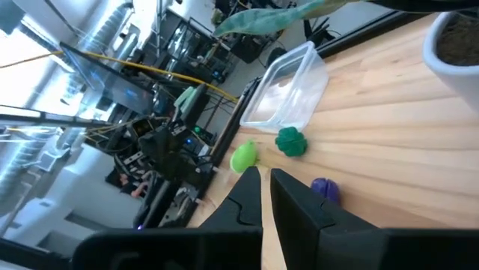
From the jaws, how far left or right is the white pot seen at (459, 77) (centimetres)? right by 13.9 cm
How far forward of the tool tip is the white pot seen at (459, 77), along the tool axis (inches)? 2.8 in
